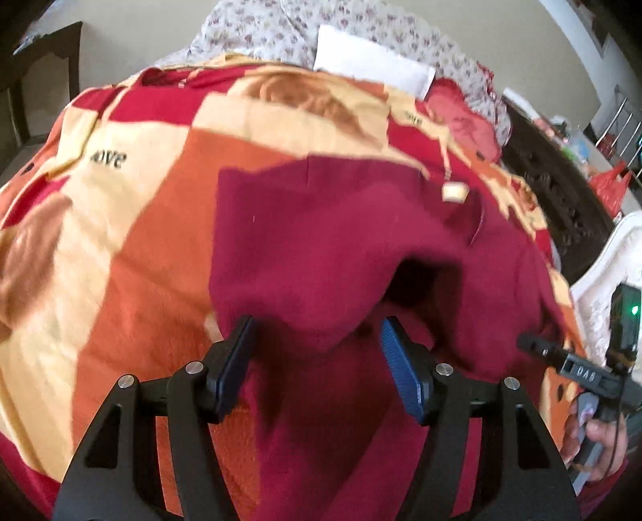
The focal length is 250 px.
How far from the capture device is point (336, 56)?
1.797 ft

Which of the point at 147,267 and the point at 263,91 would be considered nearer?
the point at 147,267

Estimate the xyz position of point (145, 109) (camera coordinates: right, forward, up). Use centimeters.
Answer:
(-18.4, 17.7, 16.3)

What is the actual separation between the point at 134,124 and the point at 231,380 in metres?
0.26

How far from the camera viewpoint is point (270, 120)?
0.21 m

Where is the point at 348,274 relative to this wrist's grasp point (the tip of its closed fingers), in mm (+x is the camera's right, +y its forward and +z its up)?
(16, -5, 28)

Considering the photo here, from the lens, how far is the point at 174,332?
0.419 ft

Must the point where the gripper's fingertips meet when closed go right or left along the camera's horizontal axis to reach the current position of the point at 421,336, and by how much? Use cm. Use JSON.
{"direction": "right", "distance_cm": 6.9}

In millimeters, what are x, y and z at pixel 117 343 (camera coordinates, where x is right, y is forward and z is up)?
(-121, 107, -49)

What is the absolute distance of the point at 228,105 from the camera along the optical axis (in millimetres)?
196

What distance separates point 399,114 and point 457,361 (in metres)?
0.45

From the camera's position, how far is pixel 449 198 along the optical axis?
224 mm

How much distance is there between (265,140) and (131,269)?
0.516ft

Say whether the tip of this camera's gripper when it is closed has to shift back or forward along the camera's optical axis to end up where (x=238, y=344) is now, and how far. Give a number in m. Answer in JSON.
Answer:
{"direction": "back", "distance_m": 0.040}

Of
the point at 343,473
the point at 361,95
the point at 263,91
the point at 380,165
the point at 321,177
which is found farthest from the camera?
the point at 361,95

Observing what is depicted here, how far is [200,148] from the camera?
18.9 centimetres

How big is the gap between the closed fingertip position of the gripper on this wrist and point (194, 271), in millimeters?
89

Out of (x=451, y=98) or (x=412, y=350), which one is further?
(x=451, y=98)

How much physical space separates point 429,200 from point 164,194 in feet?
0.78

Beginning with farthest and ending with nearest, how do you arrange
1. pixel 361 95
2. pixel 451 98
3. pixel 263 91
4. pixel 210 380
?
pixel 451 98
pixel 361 95
pixel 263 91
pixel 210 380

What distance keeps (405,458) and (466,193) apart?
0.26 meters

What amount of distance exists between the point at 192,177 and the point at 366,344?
18.4 cm

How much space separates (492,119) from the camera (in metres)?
0.76

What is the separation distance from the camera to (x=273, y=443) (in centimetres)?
11.1

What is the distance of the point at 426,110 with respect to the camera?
0.46 meters

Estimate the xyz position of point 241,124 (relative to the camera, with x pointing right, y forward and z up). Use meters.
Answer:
(-0.071, 0.198, 0.128)

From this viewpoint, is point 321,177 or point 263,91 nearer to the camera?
point 321,177
